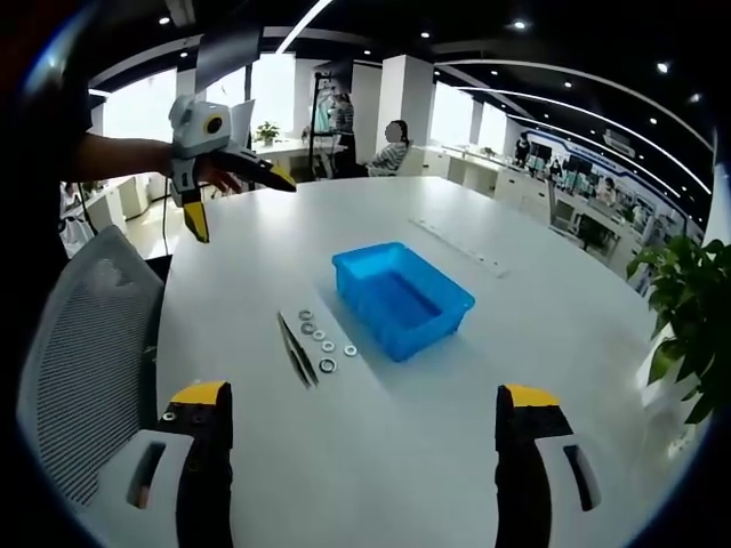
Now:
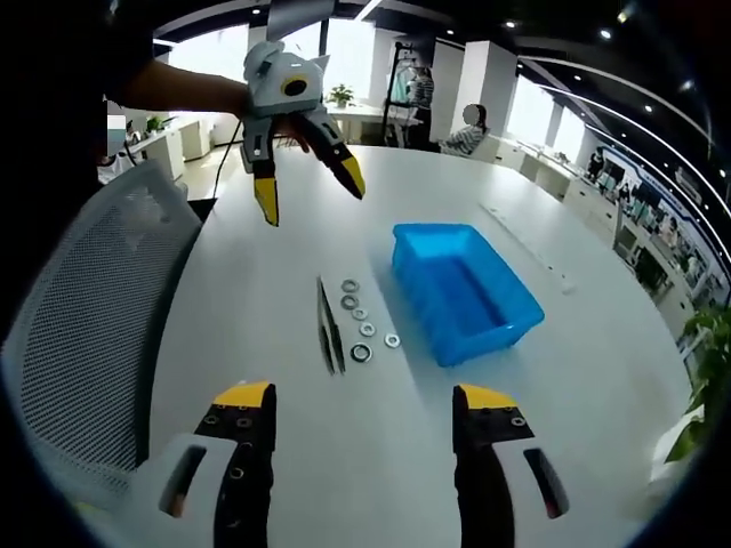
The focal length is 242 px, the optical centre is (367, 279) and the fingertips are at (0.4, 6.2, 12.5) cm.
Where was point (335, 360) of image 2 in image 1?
[308, 375]
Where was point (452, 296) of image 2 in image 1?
[393, 303]
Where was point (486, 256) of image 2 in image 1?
[416, 264]
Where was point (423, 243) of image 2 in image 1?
[360, 266]
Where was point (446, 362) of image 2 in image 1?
[398, 357]
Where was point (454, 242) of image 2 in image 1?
[386, 259]
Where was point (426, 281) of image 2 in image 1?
[368, 297]
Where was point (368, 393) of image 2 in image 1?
[339, 397]
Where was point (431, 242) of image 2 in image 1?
[366, 264]
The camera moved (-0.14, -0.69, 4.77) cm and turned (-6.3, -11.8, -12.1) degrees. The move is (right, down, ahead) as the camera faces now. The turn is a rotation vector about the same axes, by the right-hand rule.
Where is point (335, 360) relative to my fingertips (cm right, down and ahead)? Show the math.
Match in image 1: (308, 375)
Lens distortion: too large to triangulate
Depth by eye: about 20.5 cm
Right of the camera: about -2.8 cm
Down from the camera: about 7.2 cm
From the fingertips = (right, down, depth) - fingertips = (-2.8, 7.2, 20.5) - (0.4, 6.2, 12.5) = (-3.2, 1.0, 8.0) cm
Between the fingers? no
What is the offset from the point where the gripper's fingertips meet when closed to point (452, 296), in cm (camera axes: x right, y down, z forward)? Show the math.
Match in image 1: (393, 303)
Lens distortion: too large to triangulate
Depth by eye: about 27.5 cm
Right of the camera: about 10.2 cm
Down from the camera: about 2.0 cm
From the fingertips = (right, down, depth) - fingertips = (10.2, 2.0, 27.5) - (0.4, 6.2, 12.5) = (9.8, -4.2, 15.0) cm
Between the fingers? no
